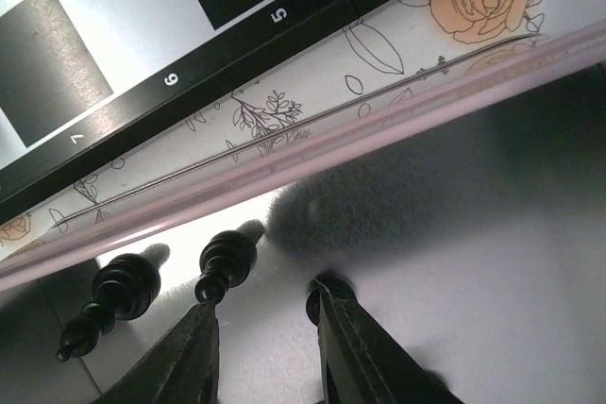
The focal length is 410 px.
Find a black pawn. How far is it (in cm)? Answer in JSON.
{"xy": [229, 252], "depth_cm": 12.1}
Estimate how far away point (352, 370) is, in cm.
6.8
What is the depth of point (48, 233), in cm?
13.6
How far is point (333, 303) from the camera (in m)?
0.09
